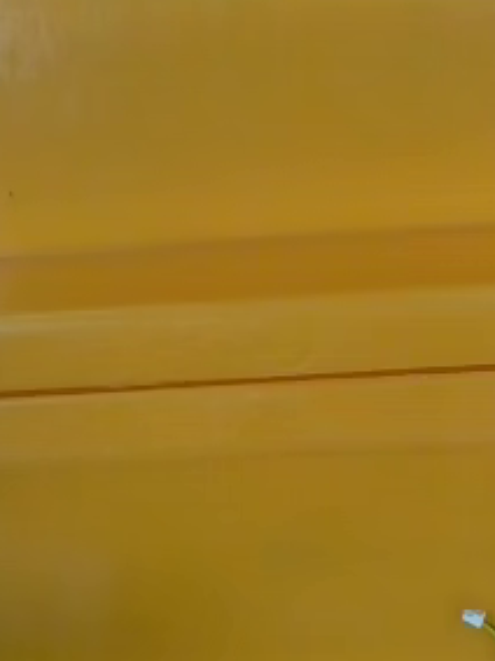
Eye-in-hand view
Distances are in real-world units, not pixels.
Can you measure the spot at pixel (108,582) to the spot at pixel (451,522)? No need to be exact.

10 centimeters

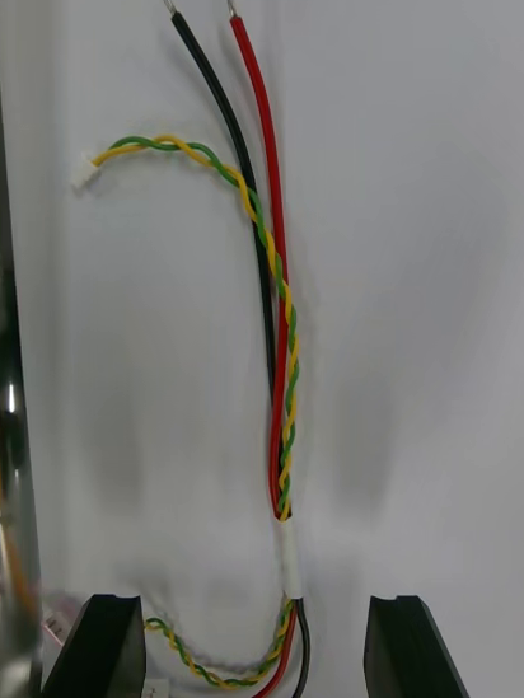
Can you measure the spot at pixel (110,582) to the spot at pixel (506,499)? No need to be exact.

10 centimeters

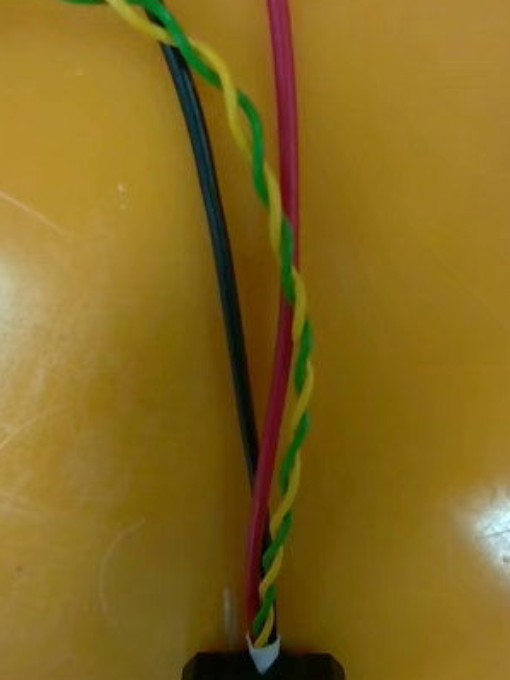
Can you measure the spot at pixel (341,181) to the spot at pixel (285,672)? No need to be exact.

7 centimeters

